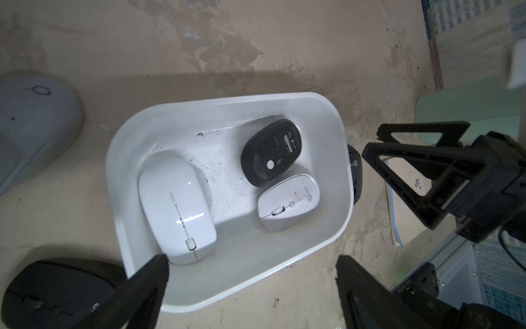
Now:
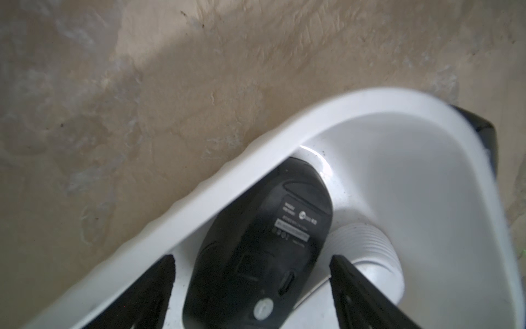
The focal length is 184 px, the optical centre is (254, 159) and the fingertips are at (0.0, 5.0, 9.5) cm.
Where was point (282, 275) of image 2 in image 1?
[280, 157]
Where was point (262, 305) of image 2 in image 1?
[270, 162]
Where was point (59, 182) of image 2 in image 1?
[212, 88]
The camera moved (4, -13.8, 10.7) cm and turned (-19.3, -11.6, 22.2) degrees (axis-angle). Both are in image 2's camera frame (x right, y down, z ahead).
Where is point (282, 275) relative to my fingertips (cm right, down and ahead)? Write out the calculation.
In image 1: (280, 157)
Lens distortion: small
With the camera's turn undone = (280, 157) rotated by (19.3, 11.6, -22.2) degrees = (306, 73)
Shift in y = 73 - 275 = -202 px
Pixels from centre = 73 - 159 = -86 px
Depth = (focal length × move down - pixels from centre × move ahead) / shift = (184 × (-13.8) - (-86) × 10.7) / (-202) = (-2539.2 - (-920.2)) / (-202) = -1619 / (-202) = 8.0 cm
Right of the camera ≈ 1.2 cm
Down from the camera ≈ 4.7 cm
Offset = (right, down, depth) - fingertips = (1.2, 4.7, 8.0) - (0.0, 5.0, 9.5) = (1.2, -0.3, -1.5) cm
Is that point where the fingertips would close? yes
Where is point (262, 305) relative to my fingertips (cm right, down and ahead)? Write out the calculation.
In image 1: (270, 162)
Lens distortion: small
With the camera's turn undone = (270, 162) rotated by (19.3, 11.6, -22.2) degrees = (297, 83)
Shift in y = 83 - 305 = -222 px
Pixels from centre = 83 - 159 = -76 px
Depth = (focal length × move down - pixels from centre × move ahead) / shift = (184 × (-13.8) - (-76) × 10.7) / (-222) = (-2539.2 - (-813.2)) / (-222) = -1726 / (-222) = 7.8 cm
Right of the camera ≈ 0.4 cm
Down from the camera ≈ 5.8 cm
Offset = (right, down, depth) - fingertips = (0.4, 5.8, 7.8) - (0.0, 5.0, 9.5) = (0.4, 0.8, -1.7) cm
Is that point where the fingertips would close? yes
